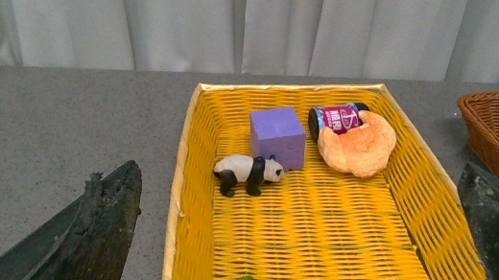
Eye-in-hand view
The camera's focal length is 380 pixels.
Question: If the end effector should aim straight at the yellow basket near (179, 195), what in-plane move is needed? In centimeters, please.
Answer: 8.7 centimeters to the left, 19.0 centimeters down

